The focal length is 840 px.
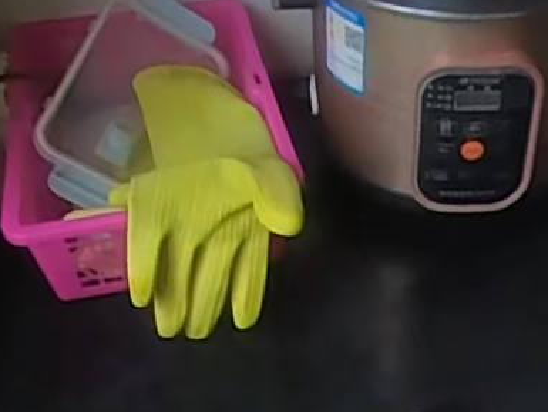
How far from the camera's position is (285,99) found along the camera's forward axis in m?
0.68

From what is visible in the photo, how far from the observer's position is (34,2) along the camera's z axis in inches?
32.42

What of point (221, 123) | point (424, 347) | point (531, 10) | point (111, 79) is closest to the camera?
point (531, 10)

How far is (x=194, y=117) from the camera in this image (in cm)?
64.8

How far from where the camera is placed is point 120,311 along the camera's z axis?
0.61 meters

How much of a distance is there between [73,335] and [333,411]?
0.20 metres

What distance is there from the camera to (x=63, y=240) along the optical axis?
0.57 metres

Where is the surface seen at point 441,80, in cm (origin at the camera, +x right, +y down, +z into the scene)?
(10.9, -8.1, 54.2)

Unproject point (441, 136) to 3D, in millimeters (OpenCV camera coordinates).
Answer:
(116, -48, 572)

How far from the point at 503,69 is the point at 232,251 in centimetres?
21.6

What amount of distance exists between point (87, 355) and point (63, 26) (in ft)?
0.99

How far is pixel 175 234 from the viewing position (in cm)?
55.8

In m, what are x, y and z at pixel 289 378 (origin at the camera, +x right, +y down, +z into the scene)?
(0.011, 0.119, 0.576)

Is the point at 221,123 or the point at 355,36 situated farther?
the point at 221,123

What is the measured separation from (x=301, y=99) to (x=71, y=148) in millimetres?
184

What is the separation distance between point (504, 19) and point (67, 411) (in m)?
0.38

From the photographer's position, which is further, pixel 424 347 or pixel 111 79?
pixel 111 79

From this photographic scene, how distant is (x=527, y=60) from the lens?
535 mm

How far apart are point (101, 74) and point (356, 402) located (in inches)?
14.33

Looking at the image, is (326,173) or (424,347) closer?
(424,347)

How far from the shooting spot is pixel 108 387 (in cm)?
56.5

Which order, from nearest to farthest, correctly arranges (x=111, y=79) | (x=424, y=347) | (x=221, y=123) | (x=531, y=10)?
1. (x=531, y=10)
2. (x=424, y=347)
3. (x=221, y=123)
4. (x=111, y=79)

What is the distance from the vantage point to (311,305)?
65.4 cm
